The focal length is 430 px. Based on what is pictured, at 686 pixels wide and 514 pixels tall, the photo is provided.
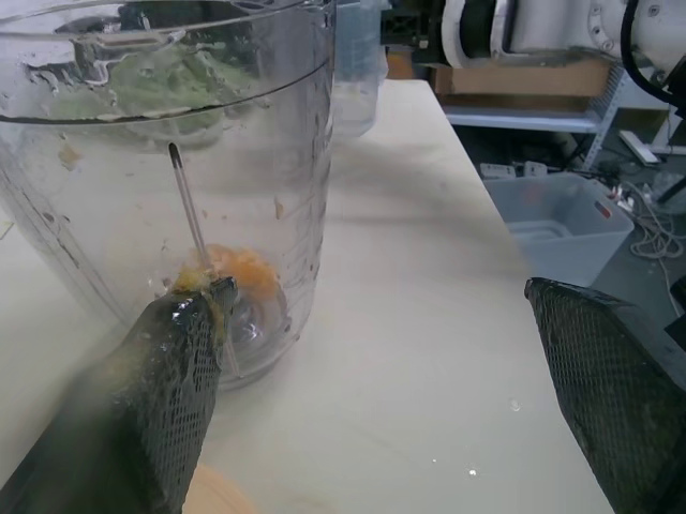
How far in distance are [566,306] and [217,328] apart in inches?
2.79

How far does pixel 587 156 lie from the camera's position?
1264 millimetres

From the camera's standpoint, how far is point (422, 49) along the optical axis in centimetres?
33.6

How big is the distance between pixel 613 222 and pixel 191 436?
1145 millimetres

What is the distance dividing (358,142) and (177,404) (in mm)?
402

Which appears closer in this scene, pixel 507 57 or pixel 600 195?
pixel 507 57

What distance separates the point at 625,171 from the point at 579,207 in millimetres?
321

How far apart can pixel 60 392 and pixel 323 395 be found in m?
0.139

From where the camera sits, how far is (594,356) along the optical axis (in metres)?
0.074

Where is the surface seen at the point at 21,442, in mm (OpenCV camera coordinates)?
(-155, 90, 204)

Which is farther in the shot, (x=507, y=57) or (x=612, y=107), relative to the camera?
(x=612, y=107)

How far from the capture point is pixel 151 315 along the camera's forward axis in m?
0.075

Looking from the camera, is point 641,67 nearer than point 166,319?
No

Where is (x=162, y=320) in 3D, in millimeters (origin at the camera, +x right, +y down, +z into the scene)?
(-30, 11, 72)

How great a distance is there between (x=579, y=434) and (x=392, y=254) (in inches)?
9.35

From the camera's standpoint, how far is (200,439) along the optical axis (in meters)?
0.078

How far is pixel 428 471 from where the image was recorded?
0.645 feet

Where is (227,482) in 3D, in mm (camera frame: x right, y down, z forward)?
(-51, 102, 190)

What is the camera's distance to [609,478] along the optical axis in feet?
0.227

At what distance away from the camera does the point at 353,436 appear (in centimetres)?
20.9

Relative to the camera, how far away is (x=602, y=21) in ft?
0.867

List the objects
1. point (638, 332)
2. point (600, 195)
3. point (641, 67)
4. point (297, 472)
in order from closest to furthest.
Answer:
point (638, 332) → point (297, 472) → point (641, 67) → point (600, 195)

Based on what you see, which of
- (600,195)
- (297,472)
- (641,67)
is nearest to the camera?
(297,472)
